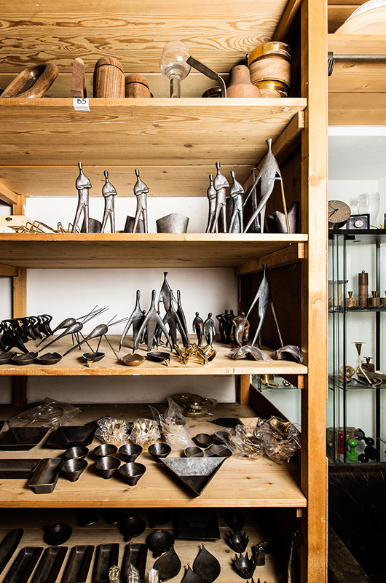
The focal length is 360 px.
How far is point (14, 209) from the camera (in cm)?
141.1
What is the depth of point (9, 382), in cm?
143.4
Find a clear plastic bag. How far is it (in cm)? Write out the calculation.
Position in the image: (45, 415)
Opposite edges: (8, 422), (79, 409)
Apparent size = sqrt((79 - 8)^2 + (422 - 409)^2) = 72 px
True size ≈ 25.6 cm
Depth = focal length * true size / apparent size = 360 * 25.6 / 72 = 128.0 cm
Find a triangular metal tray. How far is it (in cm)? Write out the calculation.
Position in the image: (194, 471)
Opposite edges: (160, 460), (215, 472)
Apparent size = sqrt((215 - 160)^2 + (472 - 460)^2) = 56 px
True size ≈ 15.2 cm
Depth = focal length * true size / apparent size = 360 * 15.2 / 56 = 97.7 cm
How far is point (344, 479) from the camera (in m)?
1.452
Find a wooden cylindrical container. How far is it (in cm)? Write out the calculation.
Position in the image: (271, 68)
Opposite edges: (268, 42), (274, 95)
Apparent size = sqrt((274 - 268)^2 + (95 - 42)^2) = 53 px
True size ≈ 14.3 cm
Depth = focal length * true size / apparent size = 360 * 14.3 / 53 = 97.1 cm
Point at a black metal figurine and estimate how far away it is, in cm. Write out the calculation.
Position in the image: (81, 198)
Opposite edges: (81, 162), (85, 232)
Apparent size = sqrt((85 - 81)^2 + (232 - 162)^2) = 70 px
True size ≈ 19.2 cm
Depth = focal length * true size / apparent size = 360 * 19.2 / 70 = 98.7 cm
